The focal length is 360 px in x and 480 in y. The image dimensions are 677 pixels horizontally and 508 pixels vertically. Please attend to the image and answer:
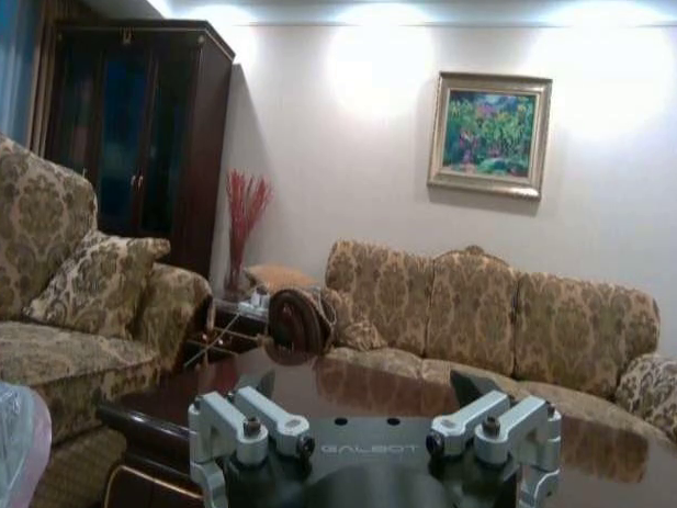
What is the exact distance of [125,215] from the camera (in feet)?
9.622

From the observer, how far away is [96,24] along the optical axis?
3060 mm

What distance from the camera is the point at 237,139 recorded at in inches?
124.99

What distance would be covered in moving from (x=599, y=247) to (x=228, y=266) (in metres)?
2.755

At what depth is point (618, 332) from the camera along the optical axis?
2.059 metres

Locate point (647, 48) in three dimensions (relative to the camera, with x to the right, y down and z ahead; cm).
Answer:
(209.6, -104.2, 240.5)

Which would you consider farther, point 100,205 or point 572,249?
point 100,205

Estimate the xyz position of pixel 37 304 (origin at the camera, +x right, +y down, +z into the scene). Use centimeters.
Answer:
(-123.1, 15.5, 145.0)

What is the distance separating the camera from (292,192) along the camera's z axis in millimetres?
3024

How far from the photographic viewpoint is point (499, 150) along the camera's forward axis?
2.618 metres

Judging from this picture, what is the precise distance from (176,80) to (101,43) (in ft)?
2.669

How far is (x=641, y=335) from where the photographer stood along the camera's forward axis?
2036 mm

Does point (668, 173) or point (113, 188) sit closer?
point (668, 173)

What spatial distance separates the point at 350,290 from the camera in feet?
8.188

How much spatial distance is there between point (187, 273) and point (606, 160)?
2730 millimetres

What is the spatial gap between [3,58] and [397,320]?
3.633 meters

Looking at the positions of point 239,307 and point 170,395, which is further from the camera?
point 239,307
